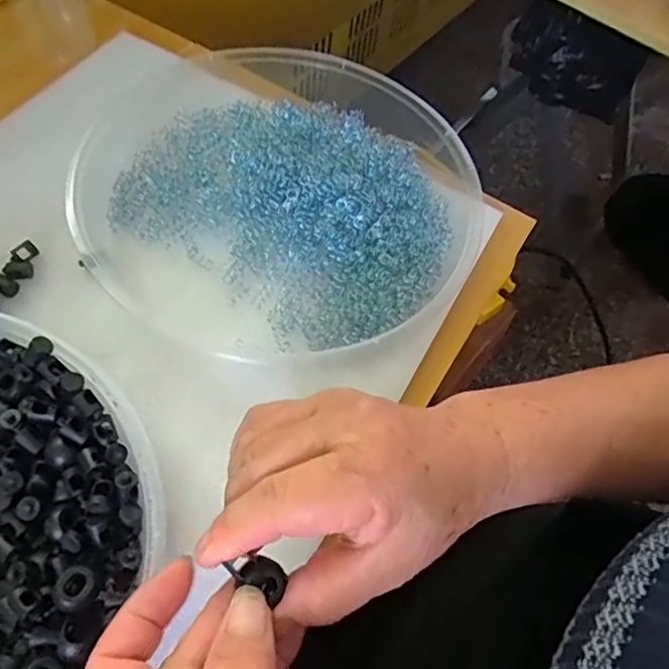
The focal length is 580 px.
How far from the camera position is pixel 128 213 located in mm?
367

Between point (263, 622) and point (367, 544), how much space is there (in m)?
0.043

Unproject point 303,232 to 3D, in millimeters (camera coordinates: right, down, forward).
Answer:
(-19, -64, 365)

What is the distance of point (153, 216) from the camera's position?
36.7 centimetres

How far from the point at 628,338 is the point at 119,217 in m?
1.137

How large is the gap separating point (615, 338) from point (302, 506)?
1.187m

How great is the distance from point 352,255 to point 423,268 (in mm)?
45

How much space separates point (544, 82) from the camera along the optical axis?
2.786ft

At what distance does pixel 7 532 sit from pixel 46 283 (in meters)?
0.149

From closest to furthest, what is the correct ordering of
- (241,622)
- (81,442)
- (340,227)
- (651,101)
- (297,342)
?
1. (241,622)
2. (81,442)
3. (297,342)
4. (340,227)
5. (651,101)

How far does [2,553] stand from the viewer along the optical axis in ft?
0.814

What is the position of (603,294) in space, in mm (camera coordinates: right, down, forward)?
(593, -88, 1279)

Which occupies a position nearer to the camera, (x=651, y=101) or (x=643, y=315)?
(x=643, y=315)

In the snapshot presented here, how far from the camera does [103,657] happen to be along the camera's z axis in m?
0.190

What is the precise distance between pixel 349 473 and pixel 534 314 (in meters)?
1.027

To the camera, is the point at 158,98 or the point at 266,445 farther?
the point at 158,98

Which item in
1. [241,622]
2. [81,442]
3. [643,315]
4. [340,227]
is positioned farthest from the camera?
[643,315]

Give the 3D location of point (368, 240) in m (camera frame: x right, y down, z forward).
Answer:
(0.021, -0.059, 0.362)

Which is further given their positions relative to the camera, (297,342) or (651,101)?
(651,101)

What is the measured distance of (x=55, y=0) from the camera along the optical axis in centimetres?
47.0

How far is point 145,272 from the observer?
34.9 centimetres

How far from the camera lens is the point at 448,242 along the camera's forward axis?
1.213ft

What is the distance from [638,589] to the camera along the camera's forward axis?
187 mm
